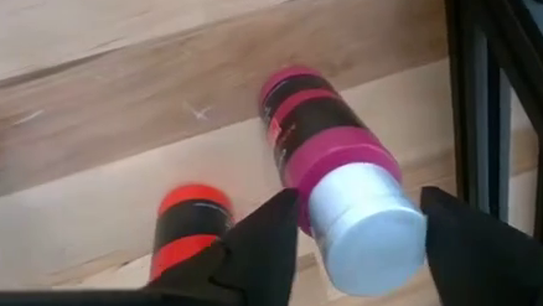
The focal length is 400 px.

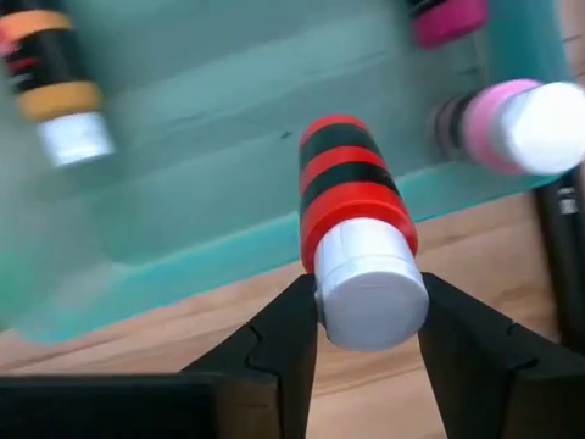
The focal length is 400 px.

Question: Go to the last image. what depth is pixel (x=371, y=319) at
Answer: about 0.087 meters

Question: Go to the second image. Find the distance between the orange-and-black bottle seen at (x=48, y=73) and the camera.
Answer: about 0.200 meters

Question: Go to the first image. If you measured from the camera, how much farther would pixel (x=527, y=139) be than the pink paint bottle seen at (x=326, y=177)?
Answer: about 0.105 meters

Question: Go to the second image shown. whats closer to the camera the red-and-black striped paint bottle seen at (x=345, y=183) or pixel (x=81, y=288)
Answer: the red-and-black striped paint bottle seen at (x=345, y=183)

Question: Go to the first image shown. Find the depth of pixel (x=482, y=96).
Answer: about 0.172 meters

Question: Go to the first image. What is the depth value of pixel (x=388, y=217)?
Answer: about 0.090 meters

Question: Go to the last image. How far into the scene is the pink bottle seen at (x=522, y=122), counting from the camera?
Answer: about 0.110 meters

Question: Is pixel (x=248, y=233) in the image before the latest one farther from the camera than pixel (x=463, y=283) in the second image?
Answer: no

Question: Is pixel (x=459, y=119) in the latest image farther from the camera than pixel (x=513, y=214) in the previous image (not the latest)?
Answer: no

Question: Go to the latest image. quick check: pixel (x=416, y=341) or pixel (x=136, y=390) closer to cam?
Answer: pixel (x=136, y=390)

